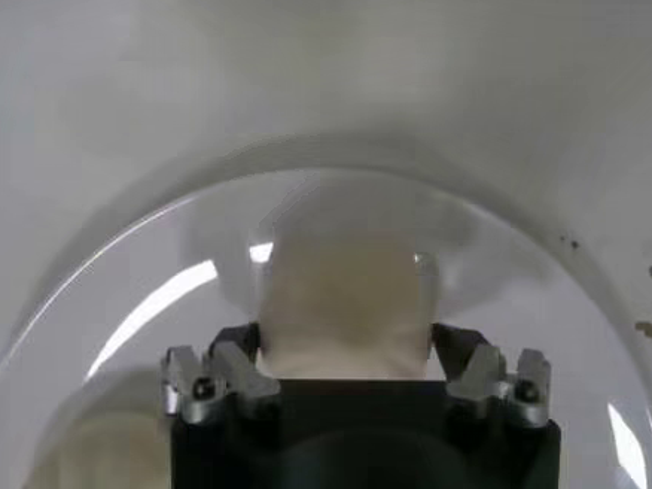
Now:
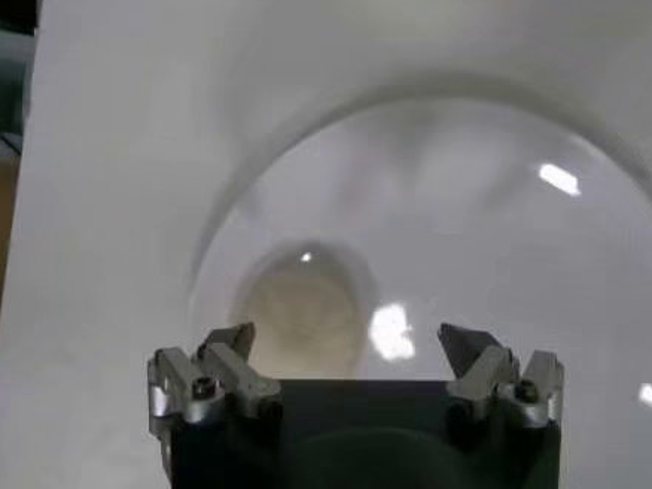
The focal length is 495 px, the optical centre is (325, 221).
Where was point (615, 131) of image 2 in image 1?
[532, 194]
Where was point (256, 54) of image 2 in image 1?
[65, 125]
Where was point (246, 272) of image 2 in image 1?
[51, 420]
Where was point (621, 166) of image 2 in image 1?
[544, 236]
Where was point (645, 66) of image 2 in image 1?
[560, 110]
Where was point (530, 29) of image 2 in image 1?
[415, 73]
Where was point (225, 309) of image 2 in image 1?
[23, 476]
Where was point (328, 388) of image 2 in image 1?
on the gripper
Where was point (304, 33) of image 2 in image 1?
[126, 95]
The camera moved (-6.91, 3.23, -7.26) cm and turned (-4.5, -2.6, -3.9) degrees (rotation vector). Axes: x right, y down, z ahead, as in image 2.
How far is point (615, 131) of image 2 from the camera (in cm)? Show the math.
Match in image 1: (532, 194)
Lens distortion: small
Corrected for the turn = (532, 194) rotated by (4.5, 2.6, 3.9) degrees = (563, 169)
Shift in x = 563 - 615 = -52 px
Pixels from centre = 563 - 325 = 238 px
Depth = (focal length * move right - pixels from centre * move ahead) / shift = (495 * (-6.91) - 238 * (-7.26)) / (-52) = (-3420.45 - (-1727.88)) / (-52) = -1692.57 / (-52) = 32.5 cm
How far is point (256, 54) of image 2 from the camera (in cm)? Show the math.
Match in image 1: (65, 125)
Lens distortion: small
Corrected for the turn = (65, 125) rotated by (4.5, 2.6, 3.9) degrees = (97, 70)
Shift in x = 97 - 256 = -159 px
Pixels from centre = 97 - 325 = -228 px
Depth = (focal length * move right - pixels from centre * move ahead) / shift = (495 * (-6.91) - (-228) * (-7.26)) / (-159) = (-3420.45 - 1655.28) / (-159) = -5075.73 / (-159) = 31.9 cm
